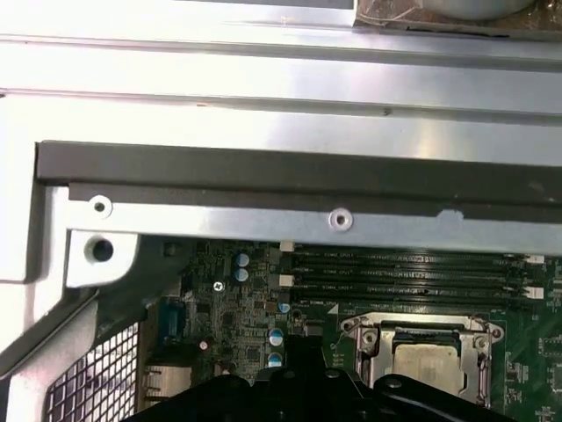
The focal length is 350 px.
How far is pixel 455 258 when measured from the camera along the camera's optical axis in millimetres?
218

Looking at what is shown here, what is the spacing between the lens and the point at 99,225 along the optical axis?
0.239 feet

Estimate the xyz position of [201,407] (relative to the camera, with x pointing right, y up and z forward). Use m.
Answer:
(-0.021, -0.052, 0.094)

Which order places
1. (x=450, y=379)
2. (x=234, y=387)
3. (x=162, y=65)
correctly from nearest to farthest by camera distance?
(x=234, y=387) < (x=450, y=379) < (x=162, y=65)

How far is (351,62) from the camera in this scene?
0.25 meters

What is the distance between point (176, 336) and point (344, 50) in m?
0.23

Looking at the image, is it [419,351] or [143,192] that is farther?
[419,351]

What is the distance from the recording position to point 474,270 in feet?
0.71

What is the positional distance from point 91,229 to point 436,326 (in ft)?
0.68

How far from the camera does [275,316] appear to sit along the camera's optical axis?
218 mm

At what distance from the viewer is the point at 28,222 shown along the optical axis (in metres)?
0.07

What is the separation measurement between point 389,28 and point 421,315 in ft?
0.66

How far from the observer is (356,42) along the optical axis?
0.25 meters

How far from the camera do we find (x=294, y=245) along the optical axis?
8.30 inches

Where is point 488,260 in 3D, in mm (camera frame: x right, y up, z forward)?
(132, -29, 217)

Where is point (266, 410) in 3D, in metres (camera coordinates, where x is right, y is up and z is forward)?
(-0.003, -0.052, 0.092)

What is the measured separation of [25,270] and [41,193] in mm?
16

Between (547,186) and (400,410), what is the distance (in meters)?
0.07

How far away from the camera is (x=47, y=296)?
7.3 centimetres

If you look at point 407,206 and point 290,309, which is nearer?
point 407,206

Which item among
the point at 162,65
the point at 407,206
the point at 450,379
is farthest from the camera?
the point at 162,65

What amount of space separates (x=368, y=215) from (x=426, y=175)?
1.4 centimetres
